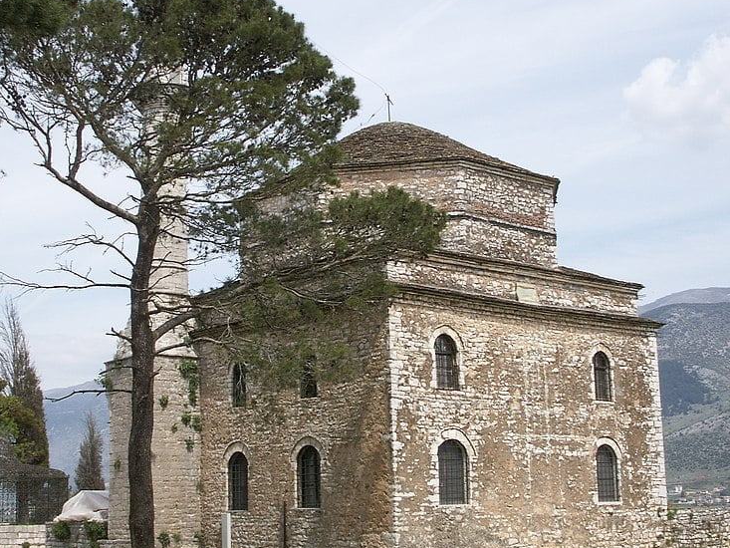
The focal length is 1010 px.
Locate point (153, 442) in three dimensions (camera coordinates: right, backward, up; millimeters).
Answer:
(-4560, -21767, -3645)

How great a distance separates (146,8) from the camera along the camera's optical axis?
670 inches

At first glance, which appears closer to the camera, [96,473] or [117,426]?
[117,426]

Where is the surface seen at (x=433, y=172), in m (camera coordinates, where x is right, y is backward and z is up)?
(1.54, -22.55, 2.26)

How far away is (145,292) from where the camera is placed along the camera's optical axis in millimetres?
17452

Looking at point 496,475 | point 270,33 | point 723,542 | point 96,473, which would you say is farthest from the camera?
point 96,473

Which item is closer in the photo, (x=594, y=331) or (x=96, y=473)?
(x=594, y=331)

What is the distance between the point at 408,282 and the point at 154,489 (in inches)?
282

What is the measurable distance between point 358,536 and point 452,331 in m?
4.39

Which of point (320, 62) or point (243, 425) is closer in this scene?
point (320, 62)

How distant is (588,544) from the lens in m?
21.3

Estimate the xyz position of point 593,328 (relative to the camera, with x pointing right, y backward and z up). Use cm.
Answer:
(515, -2275, -122)

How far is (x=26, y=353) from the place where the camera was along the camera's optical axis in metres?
44.2

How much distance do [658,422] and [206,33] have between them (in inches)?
549

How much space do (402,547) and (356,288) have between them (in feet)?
15.7

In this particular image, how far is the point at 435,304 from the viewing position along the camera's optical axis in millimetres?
19908

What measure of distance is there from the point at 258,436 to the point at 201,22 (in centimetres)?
891

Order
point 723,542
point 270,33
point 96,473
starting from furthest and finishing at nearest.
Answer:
point 96,473 → point 723,542 → point 270,33

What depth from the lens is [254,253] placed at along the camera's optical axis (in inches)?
681

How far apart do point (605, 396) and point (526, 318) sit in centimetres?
304

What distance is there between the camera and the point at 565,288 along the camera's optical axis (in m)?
22.5

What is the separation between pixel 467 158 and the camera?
22.5 metres

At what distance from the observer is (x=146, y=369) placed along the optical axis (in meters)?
17.5
